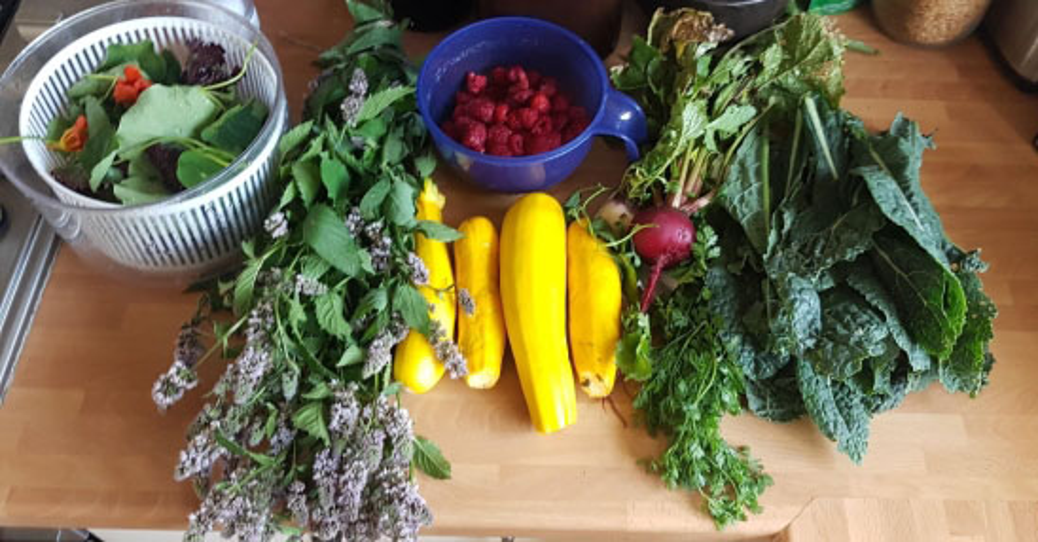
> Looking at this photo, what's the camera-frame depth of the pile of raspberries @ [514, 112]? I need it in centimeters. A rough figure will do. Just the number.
104
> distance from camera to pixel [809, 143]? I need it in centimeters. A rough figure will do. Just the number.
102
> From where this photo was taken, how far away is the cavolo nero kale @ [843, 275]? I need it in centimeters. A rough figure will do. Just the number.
96
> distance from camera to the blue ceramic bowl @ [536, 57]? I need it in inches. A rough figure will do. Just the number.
43
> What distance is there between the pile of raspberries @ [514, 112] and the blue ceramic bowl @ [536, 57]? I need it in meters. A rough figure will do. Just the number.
0.07
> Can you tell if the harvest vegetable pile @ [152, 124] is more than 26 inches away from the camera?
yes
